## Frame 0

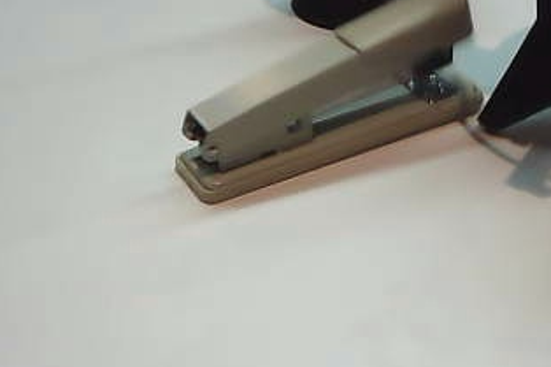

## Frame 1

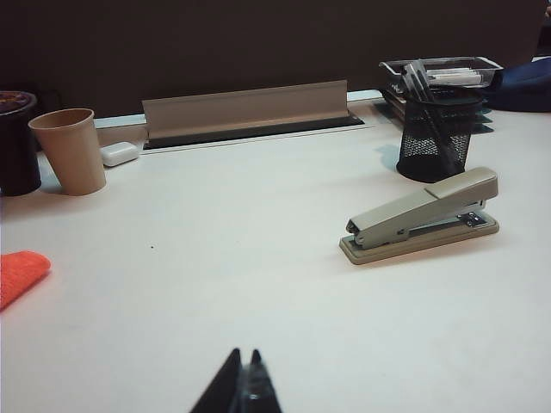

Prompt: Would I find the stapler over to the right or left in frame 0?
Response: right

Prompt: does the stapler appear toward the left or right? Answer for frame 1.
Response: right

